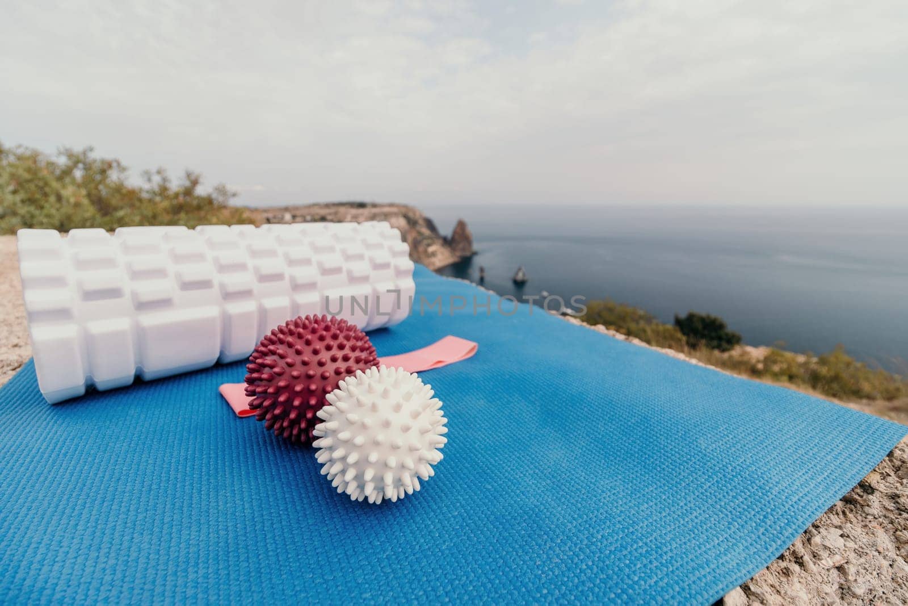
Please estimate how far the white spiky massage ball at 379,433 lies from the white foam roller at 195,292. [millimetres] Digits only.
225
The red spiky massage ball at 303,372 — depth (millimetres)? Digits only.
287
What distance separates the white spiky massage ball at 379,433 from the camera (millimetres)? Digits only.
241
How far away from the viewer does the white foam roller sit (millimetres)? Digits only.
380
